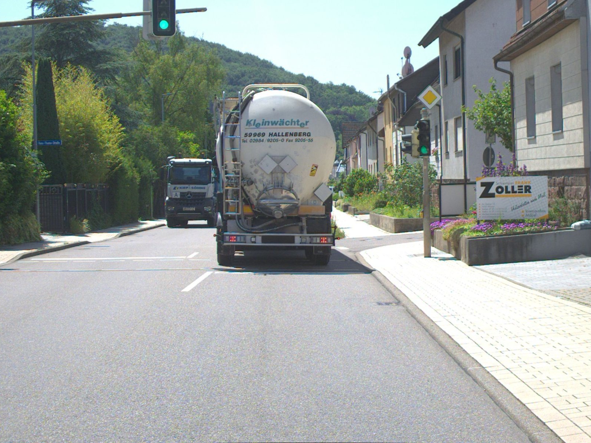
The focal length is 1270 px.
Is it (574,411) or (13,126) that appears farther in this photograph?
(13,126)

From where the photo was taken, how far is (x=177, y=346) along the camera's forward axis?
1274cm

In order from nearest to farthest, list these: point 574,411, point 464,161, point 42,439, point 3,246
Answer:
point 42,439
point 574,411
point 3,246
point 464,161

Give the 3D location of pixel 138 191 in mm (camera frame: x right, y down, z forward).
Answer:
(-7866, -1495, 63517)

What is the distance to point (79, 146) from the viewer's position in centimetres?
5246

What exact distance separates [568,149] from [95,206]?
2812cm

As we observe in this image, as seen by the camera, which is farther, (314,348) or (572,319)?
(572,319)

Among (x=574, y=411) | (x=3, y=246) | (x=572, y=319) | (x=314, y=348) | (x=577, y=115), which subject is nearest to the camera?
(x=574, y=411)

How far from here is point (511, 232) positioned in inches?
1035

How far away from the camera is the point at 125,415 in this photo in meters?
8.73

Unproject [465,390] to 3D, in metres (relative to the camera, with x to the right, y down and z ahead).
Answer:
(1.34, 1.32, 9.95)

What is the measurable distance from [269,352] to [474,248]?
15056mm

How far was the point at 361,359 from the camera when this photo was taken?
39.0 feet

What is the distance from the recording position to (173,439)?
790 centimetres

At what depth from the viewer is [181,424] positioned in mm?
8498

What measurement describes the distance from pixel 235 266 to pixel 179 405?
61.4 feet

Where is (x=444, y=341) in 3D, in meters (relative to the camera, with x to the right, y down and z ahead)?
(1.57, 1.25, 13.28)

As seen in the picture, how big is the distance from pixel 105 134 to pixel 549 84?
90.5 feet

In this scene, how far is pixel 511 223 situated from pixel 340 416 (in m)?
18.2

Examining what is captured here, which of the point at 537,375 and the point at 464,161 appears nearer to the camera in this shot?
the point at 537,375

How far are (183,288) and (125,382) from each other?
34.1 ft

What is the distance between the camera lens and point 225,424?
8.42 metres

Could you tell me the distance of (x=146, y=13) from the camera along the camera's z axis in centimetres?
2863
